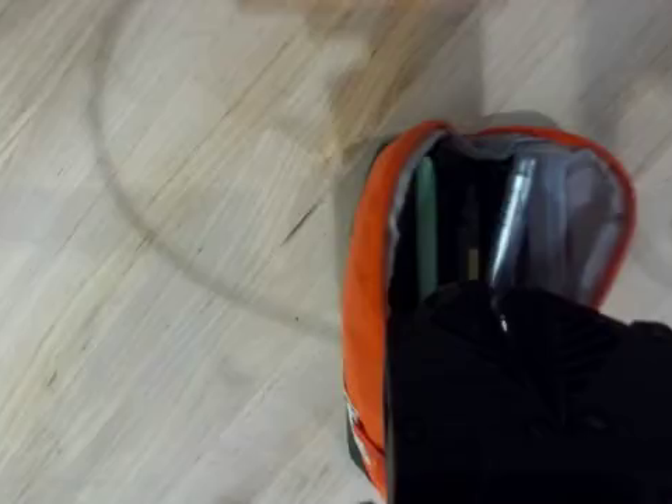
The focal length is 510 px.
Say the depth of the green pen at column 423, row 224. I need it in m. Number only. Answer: 0.250
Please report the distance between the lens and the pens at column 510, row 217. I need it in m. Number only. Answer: 0.244
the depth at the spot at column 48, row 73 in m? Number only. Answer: 0.265
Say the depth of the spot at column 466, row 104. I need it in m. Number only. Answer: 0.271
